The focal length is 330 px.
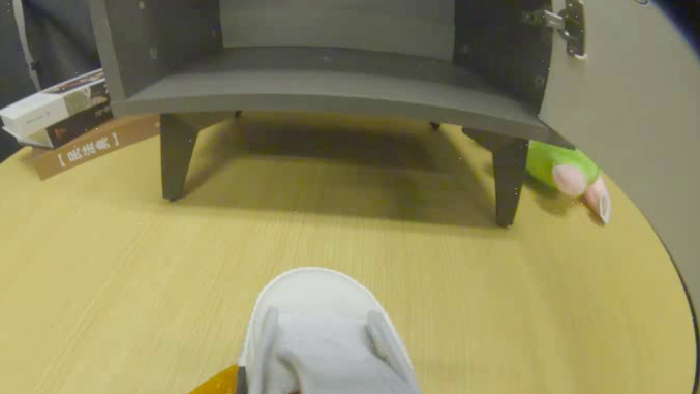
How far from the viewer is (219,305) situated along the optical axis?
0.20 meters

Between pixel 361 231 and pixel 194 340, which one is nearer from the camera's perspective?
pixel 194 340

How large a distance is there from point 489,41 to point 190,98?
35.4 centimetres

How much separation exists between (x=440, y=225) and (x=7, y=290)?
1.318 ft

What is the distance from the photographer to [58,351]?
0.429 feet

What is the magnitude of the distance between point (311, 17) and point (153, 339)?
493mm

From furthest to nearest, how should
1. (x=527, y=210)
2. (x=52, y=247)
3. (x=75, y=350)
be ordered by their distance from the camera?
(x=527, y=210)
(x=52, y=247)
(x=75, y=350)

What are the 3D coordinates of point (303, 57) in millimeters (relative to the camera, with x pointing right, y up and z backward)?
(-42, 190, -360)

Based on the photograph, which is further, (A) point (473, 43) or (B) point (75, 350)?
(A) point (473, 43)

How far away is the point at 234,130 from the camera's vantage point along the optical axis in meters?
0.45

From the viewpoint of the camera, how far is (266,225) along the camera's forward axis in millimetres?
276

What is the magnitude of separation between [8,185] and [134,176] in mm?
228

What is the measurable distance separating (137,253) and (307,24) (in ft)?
1.39

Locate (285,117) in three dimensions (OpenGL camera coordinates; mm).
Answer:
(-95, 146, -509)

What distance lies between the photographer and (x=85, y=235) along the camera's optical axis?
23.1 cm

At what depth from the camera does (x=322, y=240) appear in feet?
0.88

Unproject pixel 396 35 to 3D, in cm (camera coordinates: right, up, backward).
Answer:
(9.1, 28.1, -45.1)

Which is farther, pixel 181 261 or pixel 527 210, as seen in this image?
pixel 527 210

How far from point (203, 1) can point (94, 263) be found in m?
0.38

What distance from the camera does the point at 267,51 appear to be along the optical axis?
0.39 meters

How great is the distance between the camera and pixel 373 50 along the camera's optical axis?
464mm

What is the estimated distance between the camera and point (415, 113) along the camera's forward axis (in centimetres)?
24.1

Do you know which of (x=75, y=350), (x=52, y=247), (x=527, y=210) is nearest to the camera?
(x=75, y=350)
